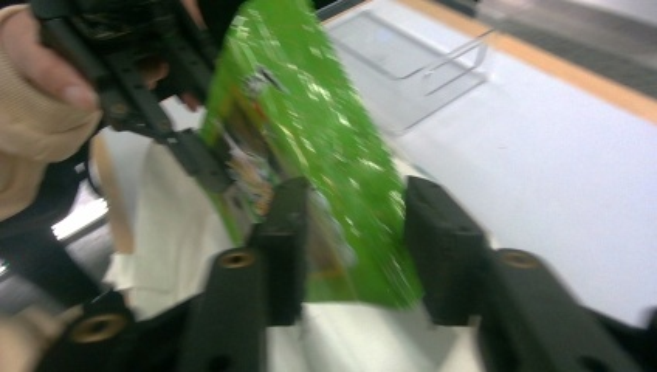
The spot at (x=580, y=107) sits 37.0 cm from the camera.
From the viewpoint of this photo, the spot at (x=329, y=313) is 28.0 cm away.
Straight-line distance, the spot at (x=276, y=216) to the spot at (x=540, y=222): 30.0 cm.
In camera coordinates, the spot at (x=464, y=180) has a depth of 33.9 cm.
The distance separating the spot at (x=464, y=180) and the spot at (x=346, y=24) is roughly 33.7 cm.
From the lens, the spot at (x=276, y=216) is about 8.3 cm away.
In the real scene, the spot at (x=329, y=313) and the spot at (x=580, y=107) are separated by 35.1 cm, point to point.
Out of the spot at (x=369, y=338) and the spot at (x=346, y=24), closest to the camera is the spot at (x=369, y=338).
